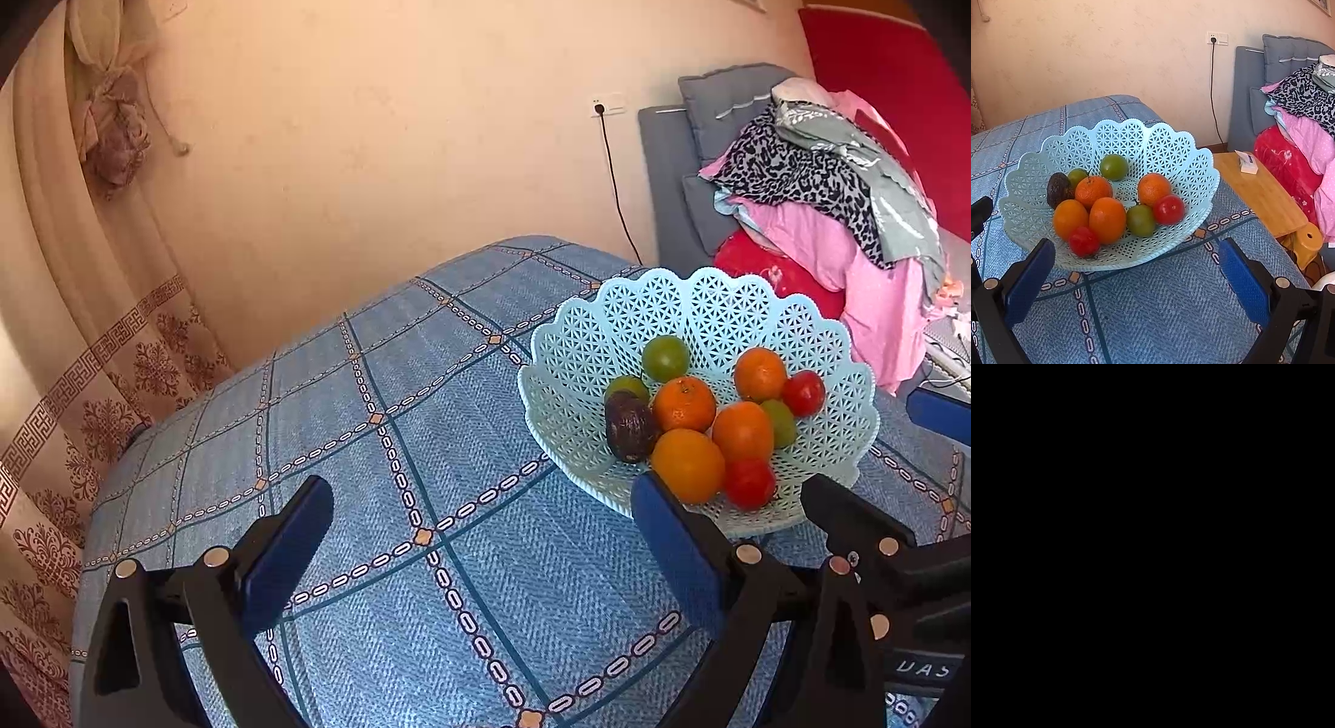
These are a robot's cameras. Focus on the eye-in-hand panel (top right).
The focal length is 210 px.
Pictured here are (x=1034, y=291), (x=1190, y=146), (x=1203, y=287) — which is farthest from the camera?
(x=1190, y=146)

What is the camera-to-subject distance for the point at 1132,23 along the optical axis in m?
0.892

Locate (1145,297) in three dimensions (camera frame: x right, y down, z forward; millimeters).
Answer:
(-4, 91, 143)

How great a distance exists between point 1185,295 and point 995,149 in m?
0.463

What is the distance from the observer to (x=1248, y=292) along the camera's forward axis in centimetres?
7.3

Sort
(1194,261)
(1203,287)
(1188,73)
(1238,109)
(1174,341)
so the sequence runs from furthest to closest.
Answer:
(1238,109)
(1188,73)
(1194,261)
(1203,287)
(1174,341)

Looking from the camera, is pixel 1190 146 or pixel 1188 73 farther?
pixel 1188 73

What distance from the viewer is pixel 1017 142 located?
360 mm

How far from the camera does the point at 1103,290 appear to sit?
0.147m

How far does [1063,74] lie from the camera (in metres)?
0.950

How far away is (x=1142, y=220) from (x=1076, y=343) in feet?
0.394

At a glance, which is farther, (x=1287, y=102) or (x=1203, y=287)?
(x=1287, y=102)

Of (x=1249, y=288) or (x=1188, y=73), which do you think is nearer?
(x=1249, y=288)

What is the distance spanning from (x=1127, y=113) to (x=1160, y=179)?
27.2 centimetres

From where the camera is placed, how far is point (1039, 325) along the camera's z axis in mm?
119

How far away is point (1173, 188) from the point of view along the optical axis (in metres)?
0.227

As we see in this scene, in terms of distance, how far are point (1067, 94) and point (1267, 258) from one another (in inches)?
47.03

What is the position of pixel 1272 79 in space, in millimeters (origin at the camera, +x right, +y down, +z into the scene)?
(850, -703, 1113)

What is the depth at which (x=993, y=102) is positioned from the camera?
861mm

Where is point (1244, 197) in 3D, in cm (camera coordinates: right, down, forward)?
(41.2, 6.8, 84.9)

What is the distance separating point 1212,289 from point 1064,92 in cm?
118.8

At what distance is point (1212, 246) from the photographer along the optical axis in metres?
0.184
